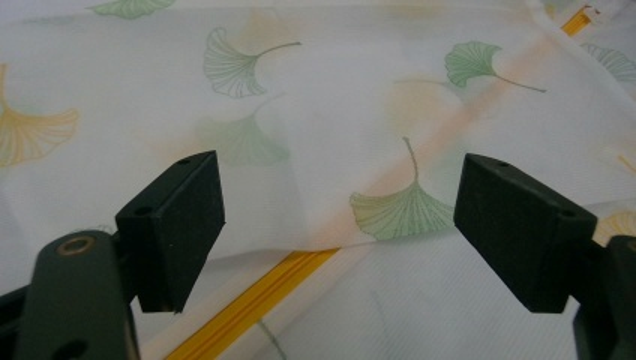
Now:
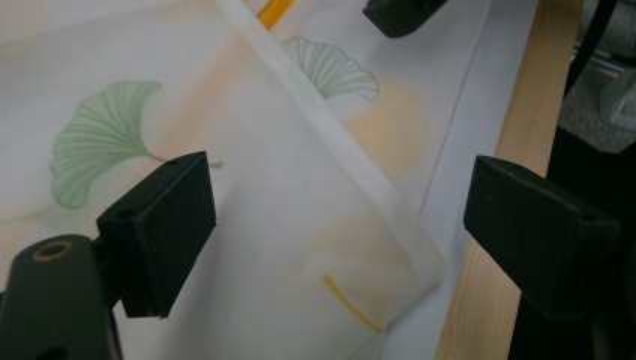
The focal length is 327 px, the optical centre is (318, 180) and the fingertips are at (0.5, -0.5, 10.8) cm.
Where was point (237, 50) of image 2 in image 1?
[548, 42]
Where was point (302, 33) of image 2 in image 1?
[592, 42]
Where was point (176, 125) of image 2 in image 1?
[512, 68]
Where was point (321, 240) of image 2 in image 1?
[612, 143]
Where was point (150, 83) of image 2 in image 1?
[494, 46]
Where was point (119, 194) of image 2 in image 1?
[483, 88]
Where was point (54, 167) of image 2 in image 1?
[448, 67]
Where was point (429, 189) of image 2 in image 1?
out of view
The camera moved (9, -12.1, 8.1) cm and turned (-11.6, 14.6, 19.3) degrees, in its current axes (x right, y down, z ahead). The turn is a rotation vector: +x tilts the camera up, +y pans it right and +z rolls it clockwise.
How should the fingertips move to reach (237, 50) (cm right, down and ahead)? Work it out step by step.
In image 1: (548, 42)
Lens distortion: small
Without the rotation = (548, 42) rotated by (11.6, -14.6, -19.3) degrees = (396, -79)
Parallax in x = 396 - 237 = 159 px
Pixels from centre = 396 - 318 = 78 px
Depth = (focal length * move right - pixels from centre * move ahead) / parallax = (327 * 9 - 78 * 8.1) / 159 = (2943 - 631.8) / 159 = 2311.2 / 159 = 14.5 cm
Right of the camera = (x - centre x) * depth / focal length = (237 - 318) * 14.5 / 327 = -3.6 cm
Down from the camera = (y - centre y) * depth / focal length = (50 - 180) * 14.5 / 327 = -5.8 cm
From the fingertips = (right, down, depth) - fingertips = (-3.6, -5.8, 14.5) - (0.5, -0.5, 10.8) = (-4.1, -5.3, 3.7) cm
Would closing now pinch that exact spot? no
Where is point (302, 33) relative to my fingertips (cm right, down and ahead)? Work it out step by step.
In image 1: (592, 42)
Lens distortion: small
Without the rotation = (592, 42) rotated by (11.6, -14.6, -19.3) degrees = (433, -87)
Parallax in x = 433 - 302 = 131 px
Pixels from centre = 433 - 318 = 115 px
Depth = (focal length * move right - pixels from centre * move ahead) / parallax = (327 * 9 - 115 * 8.1) / 131 = (2943 - 931.5) / 131 = 2011.5 / 131 = 15.4 cm
Right of the camera = (x - centre x) * depth / focal length = (302 - 318) * 15.4 / 327 = -0.8 cm
Down from the camera = (y - centre y) * depth / focal length = (33 - 180) * 15.4 / 327 = -6.9 cm
From the fingertips = (right, down, depth) - fingertips = (-0.8, -6.9, 15.4) - (0.5, -0.5, 10.8) = (-1.3, -6.4, 4.6) cm
Would closing now pinch that exact spot? no
